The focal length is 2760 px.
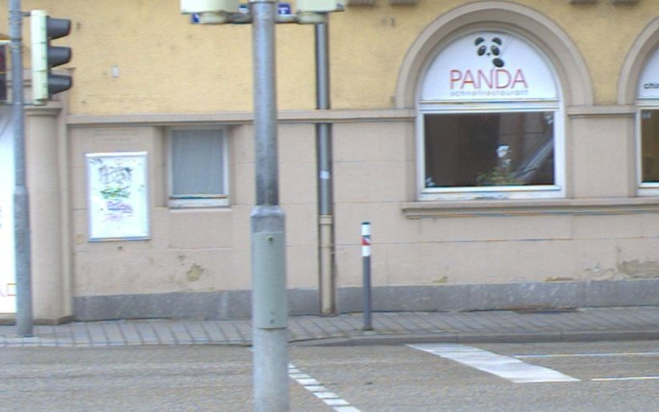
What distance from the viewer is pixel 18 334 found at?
2681cm

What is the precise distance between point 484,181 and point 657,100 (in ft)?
22.4

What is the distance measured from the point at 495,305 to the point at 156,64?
4.31 meters

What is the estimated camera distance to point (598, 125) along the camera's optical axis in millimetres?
28773

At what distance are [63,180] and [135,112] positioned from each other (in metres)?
1.00

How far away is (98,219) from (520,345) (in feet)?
17.8

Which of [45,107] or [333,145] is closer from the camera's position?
[45,107]

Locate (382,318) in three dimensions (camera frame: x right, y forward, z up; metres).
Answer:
(0.54, 27.63, -1.12)

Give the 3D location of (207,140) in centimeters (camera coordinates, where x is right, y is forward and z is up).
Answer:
(-126, 2870, 68)

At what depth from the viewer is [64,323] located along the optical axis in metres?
27.8

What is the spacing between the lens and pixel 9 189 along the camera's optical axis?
2896 cm

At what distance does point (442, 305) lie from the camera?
1126 inches

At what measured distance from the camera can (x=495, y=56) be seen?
28970 mm

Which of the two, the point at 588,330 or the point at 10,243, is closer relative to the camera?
the point at 588,330

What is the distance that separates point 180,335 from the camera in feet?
86.6

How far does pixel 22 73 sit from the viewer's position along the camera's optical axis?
26.7 meters

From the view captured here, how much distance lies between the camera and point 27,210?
94.7ft

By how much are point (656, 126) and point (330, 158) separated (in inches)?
137

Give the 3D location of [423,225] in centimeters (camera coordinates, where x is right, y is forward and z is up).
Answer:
(98, 2859, -20)

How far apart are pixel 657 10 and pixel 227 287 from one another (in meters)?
5.33
